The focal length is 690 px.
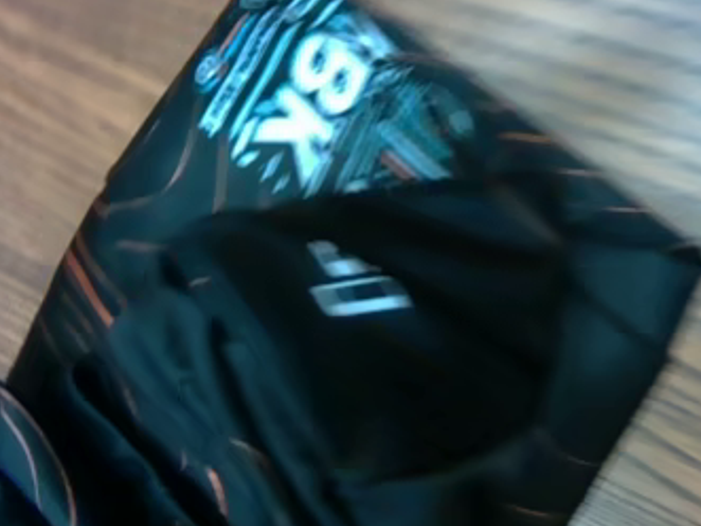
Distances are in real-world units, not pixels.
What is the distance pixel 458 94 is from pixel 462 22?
2.1cm

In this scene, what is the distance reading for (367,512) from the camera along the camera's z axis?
123 millimetres

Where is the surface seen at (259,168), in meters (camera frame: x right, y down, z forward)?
(-0.023, -0.024, 0.183)

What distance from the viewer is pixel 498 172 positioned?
0.173m

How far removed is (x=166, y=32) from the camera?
0.698 ft

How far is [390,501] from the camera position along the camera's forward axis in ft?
0.407

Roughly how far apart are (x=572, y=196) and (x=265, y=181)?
0.260ft

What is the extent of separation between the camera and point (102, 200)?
0.667 ft

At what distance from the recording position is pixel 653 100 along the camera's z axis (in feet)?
0.556

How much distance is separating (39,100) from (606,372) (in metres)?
0.190

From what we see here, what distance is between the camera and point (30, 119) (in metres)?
0.234

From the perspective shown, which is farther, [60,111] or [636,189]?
[60,111]

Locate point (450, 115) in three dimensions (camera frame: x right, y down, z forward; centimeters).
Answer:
(2.6, -3.7, 17.6)

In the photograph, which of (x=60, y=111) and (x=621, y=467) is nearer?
(x=621, y=467)

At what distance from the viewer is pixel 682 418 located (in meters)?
0.178

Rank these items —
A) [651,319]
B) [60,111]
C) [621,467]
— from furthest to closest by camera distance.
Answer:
[60,111] > [621,467] > [651,319]

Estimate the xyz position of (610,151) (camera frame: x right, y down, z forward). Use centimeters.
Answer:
(6.8, -2.9, 17.5)

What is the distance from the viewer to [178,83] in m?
0.187

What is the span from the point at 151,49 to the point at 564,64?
0.120 metres

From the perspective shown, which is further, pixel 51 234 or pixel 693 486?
pixel 51 234

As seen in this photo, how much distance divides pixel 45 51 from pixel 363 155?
4.52 inches

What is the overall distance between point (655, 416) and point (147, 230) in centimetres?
15.0

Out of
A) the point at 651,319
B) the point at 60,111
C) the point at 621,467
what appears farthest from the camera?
the point at 60,111
